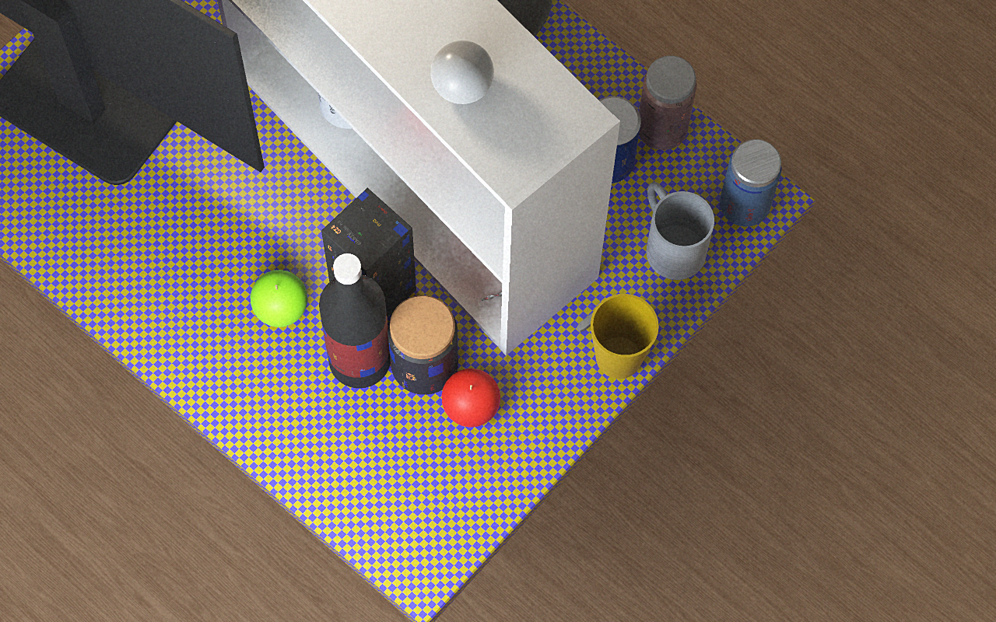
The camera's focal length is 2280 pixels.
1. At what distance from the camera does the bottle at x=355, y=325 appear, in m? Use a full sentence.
The camera is separated from the bottle at x=355, y=325 by 2.58 m.
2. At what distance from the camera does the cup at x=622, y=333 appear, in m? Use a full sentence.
The camera is separated from the cup at x=622, y=333 by 2.78 m.
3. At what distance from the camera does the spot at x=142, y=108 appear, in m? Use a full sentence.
The camera is separated from the spot at x=142, y=108 by 2.89 m.
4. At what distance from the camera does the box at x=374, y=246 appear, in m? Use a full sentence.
The camera is separated from the box at x=374, y=246 by 2.62 m.
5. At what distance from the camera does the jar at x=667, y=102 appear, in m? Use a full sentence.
The camera is separated from the jar at x=667, y=102 by 2.76 m.
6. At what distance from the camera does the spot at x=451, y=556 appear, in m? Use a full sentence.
The camera is separated from the spot at x=451, y=556 by 2.69 m.
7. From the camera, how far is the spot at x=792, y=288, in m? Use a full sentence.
The spot at x=792, y=288 has a depth from the camera of 3.62 m.
